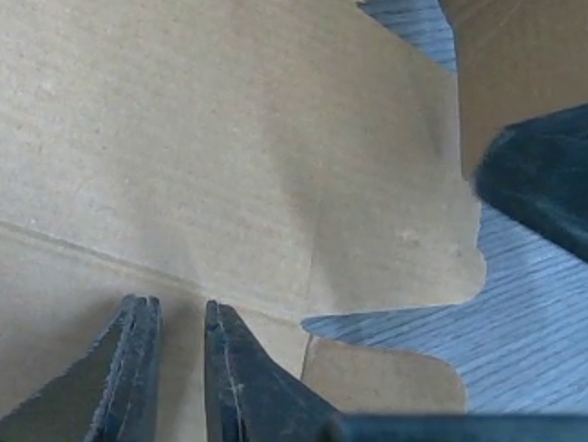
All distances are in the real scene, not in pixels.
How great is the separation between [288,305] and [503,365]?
68 mm

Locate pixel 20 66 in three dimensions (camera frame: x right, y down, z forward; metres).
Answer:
(-0.058, -0.033, 0.146)

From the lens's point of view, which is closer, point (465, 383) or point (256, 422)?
point (256, 422)

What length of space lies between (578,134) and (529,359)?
0.368 ft

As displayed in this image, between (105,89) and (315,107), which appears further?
(315,107)

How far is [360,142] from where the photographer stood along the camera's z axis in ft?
0.619

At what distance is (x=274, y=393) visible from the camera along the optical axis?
0.096m

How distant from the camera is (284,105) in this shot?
17.9 centimetres

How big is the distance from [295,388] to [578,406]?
141mm

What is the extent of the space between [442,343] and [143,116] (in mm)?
96

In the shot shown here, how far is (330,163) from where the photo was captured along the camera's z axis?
183mm

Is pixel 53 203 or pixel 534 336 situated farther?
pixel 534 336

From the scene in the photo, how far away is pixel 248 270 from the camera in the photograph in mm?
165

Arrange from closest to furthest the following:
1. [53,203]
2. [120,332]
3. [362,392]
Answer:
1. [120,332]
2. [53,203]
3. [362,392]

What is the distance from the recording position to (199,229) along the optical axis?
0.526 feet

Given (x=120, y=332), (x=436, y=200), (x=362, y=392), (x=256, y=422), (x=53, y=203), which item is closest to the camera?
(x=256, y=422)

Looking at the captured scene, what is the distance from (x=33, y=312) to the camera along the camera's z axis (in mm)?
137

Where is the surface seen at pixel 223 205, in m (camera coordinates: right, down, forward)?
(-0.017, -0.004, 0.165)

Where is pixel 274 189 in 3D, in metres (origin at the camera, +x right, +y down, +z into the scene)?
(-0.005, -0.008, 0.173)

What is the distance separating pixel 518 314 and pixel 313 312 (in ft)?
0.220

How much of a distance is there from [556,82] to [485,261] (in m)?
0.058

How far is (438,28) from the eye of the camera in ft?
0.694

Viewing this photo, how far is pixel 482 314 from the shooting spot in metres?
0.200
